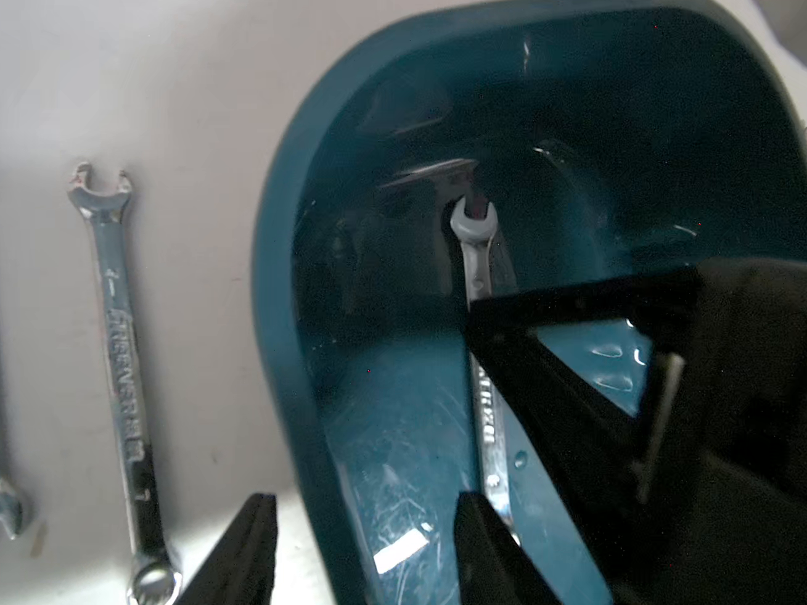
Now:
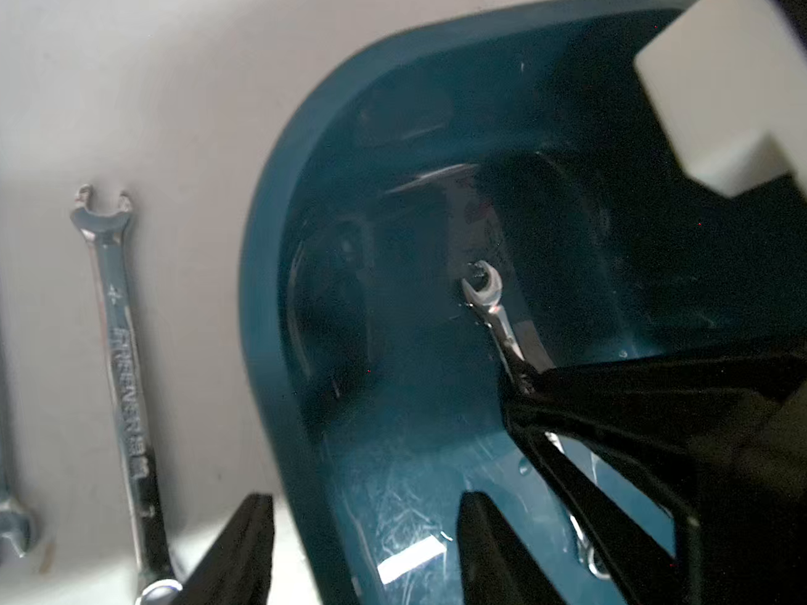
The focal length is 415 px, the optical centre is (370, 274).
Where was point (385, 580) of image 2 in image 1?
[381, 570]
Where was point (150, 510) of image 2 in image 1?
[145, 493]
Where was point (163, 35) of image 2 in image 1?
[165, 15]
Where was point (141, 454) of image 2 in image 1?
[137, 437]
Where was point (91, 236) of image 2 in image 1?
[89, 214]
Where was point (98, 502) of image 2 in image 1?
[92, 485]
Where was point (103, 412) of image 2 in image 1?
[99, 394]
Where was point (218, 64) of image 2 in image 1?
[220, 47]
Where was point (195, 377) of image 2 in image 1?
[192, 360]
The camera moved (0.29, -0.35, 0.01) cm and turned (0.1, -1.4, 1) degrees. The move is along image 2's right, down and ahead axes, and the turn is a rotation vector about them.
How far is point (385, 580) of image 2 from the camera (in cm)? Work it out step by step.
Match in image 1: (381, 570)
Lens distortion: small, but non-square pixels can throw off triangulation
Depth ≈ 12.7 cm
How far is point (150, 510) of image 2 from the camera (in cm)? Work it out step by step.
Match in image 1: (145, 493)
Lens distortion: small, but non-square pixels can throw off triangulation
Depth ≈ 11.0 cm
